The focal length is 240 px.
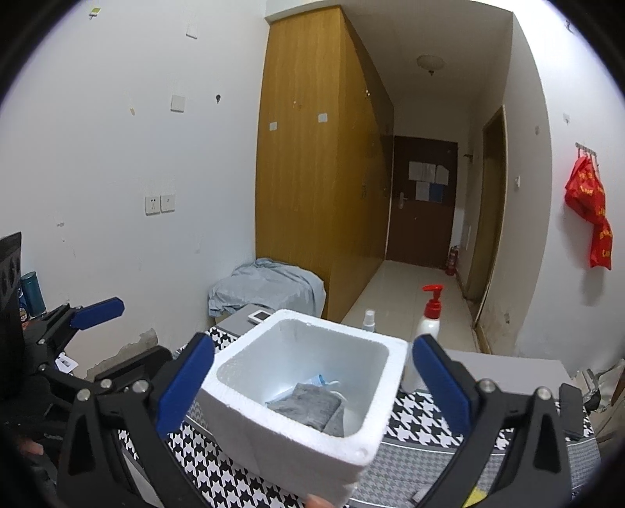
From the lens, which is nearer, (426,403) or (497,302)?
(426,403)

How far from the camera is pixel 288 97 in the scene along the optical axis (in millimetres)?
1299

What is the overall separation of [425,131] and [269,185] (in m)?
2.95

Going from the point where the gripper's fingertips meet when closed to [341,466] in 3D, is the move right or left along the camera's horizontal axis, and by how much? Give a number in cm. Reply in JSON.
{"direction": "right", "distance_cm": 1.9}

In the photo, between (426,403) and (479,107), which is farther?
(479,107)

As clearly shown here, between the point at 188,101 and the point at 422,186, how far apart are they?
336.7 centimetres

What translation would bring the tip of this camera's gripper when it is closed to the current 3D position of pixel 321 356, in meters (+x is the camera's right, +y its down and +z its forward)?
(0.010, 0.085, 0.174)

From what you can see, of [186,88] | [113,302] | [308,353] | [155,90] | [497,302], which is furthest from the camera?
[497,302]

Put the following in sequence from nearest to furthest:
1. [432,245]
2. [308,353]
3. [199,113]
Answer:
[308,353], [199,113], [432,245]

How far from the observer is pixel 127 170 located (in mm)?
751

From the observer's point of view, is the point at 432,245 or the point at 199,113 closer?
the point at 199,113

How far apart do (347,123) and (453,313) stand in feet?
6.69

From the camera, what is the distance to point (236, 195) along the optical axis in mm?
1437

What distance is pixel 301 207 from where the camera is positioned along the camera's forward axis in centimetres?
148.7

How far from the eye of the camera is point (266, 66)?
1.28 meters

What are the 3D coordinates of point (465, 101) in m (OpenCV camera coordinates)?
(2.084, -2.248, 2.191)

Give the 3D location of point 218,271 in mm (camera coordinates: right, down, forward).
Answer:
(-591, 34, 1422)

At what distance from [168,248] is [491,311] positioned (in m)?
2.26

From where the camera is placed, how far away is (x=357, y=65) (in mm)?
1370

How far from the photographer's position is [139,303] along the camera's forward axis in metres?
0.93

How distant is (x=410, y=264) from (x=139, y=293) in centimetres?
367.8

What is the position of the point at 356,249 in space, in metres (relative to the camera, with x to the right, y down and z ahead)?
(0.384, -0.145, 2.089)

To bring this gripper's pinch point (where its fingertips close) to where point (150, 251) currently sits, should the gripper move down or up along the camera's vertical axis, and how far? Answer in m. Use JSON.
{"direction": "up", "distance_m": 0.105}

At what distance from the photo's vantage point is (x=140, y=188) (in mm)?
838

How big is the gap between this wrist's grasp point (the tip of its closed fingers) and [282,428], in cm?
9.0

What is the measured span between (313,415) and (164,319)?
3.781 ft

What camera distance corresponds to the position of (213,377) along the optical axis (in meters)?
0.19
